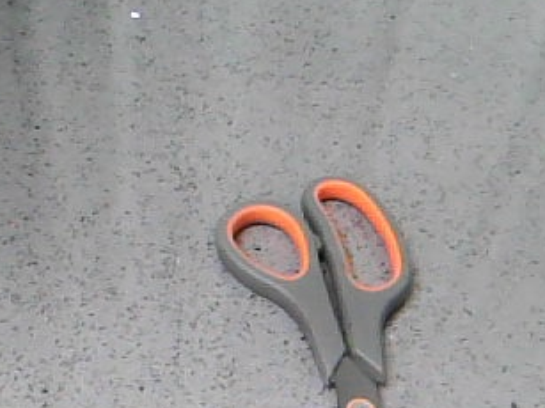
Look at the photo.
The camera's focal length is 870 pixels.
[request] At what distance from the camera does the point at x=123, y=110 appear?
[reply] Around 16.8 inches.
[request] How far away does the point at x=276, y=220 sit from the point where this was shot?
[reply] Around 14.7 inches.
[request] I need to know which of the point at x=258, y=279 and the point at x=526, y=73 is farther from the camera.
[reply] The point at x=526, y=73.
